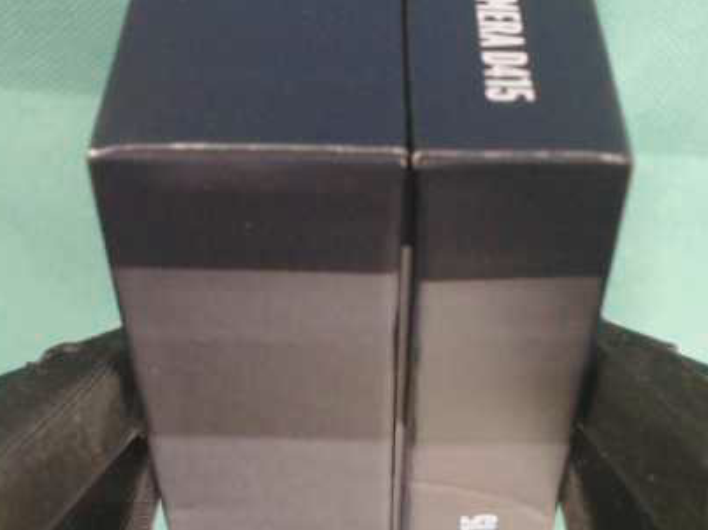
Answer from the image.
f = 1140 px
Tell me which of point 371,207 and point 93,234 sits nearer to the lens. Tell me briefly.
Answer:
Should be point 371,207.
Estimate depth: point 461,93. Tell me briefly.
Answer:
Somewhere near 0.102 m.
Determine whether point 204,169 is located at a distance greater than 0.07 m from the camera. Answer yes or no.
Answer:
Yes.
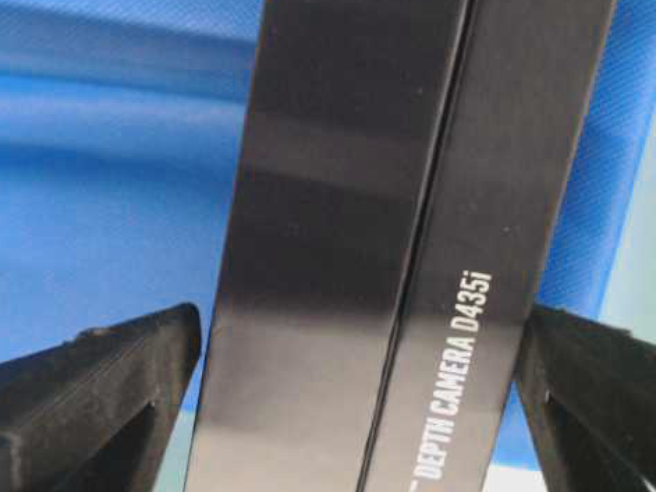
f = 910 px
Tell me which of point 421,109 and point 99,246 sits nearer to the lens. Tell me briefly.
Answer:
Should be point 421,109.
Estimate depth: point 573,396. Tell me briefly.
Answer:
Somewhere near 0.132 m.
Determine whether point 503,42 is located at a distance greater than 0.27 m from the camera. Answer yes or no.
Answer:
No.
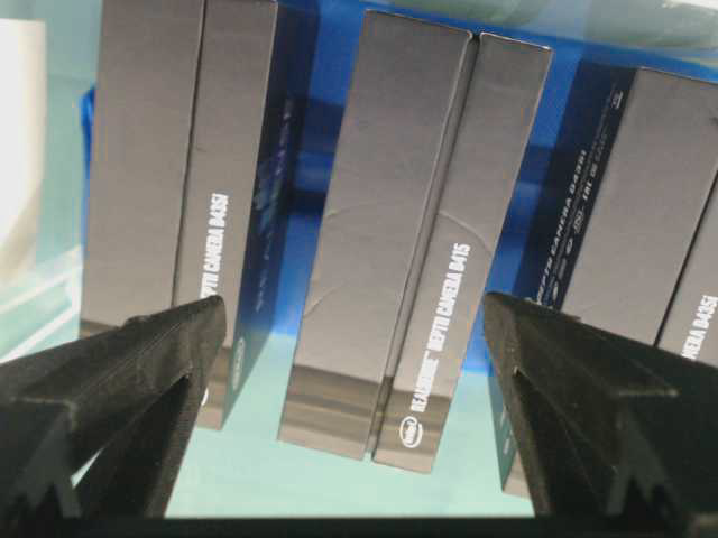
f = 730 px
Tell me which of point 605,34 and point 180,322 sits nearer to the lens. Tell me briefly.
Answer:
Should be point 180,322.
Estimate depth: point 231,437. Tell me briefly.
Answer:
Somewhere near 0.391 m.
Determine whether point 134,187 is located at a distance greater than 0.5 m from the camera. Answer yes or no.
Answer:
No.
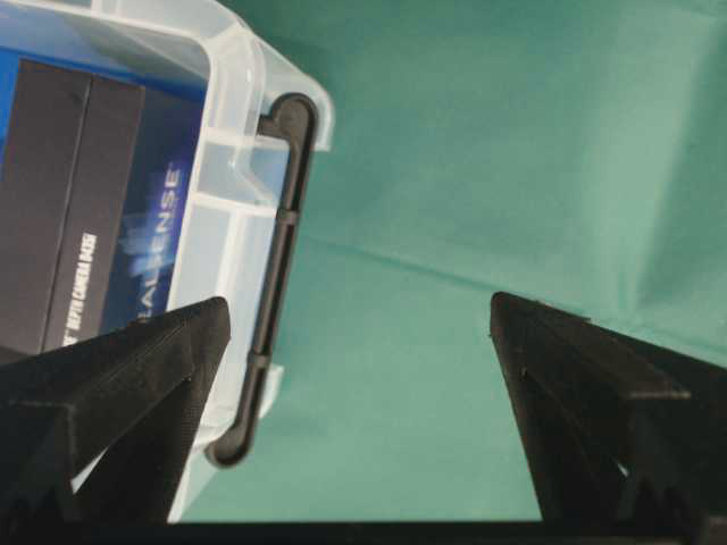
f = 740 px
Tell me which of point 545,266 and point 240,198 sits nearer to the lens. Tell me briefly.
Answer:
Should be point 240,198.
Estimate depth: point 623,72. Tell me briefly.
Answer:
Somewhere near 0.364 m.
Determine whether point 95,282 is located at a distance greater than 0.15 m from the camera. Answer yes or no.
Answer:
Yes.
